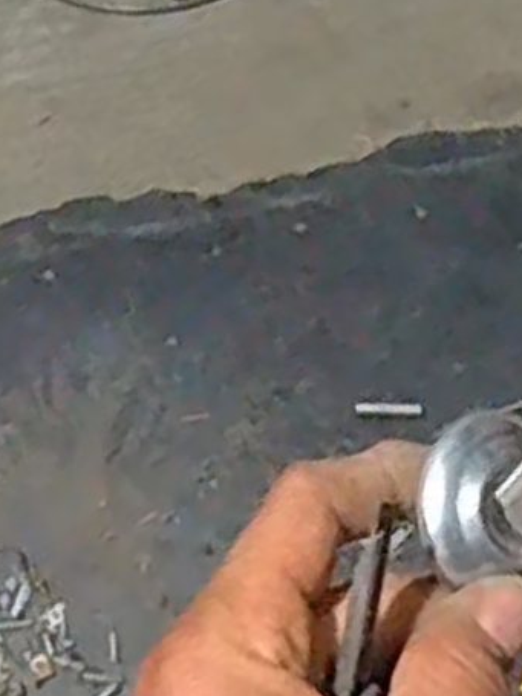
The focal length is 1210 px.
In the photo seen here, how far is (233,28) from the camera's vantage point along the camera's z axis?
2.985 feet

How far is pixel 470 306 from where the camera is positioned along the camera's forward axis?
813 millimetres

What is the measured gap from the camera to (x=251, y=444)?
755 millimetres

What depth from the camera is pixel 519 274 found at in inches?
32.41

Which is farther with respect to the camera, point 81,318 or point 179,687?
point 81,318

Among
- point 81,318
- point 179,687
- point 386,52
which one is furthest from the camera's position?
point 386,52

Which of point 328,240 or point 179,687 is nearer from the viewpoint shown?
point 179,687

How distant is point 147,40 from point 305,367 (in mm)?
299

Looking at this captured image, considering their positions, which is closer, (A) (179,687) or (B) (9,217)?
(A) (179,687)

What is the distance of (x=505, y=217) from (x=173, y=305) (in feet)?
0.791

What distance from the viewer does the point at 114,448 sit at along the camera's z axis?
753 millimetres

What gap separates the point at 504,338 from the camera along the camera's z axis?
2.638ft

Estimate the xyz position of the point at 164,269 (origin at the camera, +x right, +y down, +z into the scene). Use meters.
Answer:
(-0.065, -0.053, 0.814)

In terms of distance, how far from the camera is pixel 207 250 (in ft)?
2.703

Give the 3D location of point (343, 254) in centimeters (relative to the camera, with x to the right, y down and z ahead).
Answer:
(5.7, -6.5, 82.9)

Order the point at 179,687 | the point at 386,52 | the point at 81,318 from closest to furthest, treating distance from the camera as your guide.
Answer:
the point at 179,687
the point at 81,318
the point at 386,52

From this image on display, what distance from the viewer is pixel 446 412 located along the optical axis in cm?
78.3

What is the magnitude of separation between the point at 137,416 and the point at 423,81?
345 millimetres

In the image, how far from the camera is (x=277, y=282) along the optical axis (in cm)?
81.7

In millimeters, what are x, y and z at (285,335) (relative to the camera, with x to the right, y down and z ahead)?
(16, -9, 795)

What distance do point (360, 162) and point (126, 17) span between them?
22.2 centimetres

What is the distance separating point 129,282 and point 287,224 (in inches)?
4.67

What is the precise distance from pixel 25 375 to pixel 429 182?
31.3 cm
